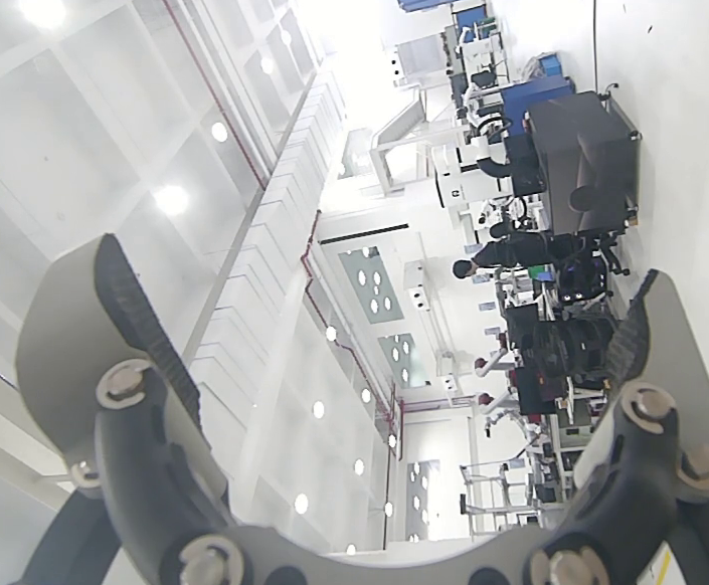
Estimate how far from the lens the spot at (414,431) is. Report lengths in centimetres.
823.8 centimetres.
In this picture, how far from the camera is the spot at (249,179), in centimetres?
Roughly 680.8 centimetres.
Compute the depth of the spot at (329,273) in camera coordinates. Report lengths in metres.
Estimated at 7.189 metres.
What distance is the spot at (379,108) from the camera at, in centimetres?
About 718.1 centimetres from the camera.
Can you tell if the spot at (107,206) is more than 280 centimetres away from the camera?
Yes
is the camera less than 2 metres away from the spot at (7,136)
No
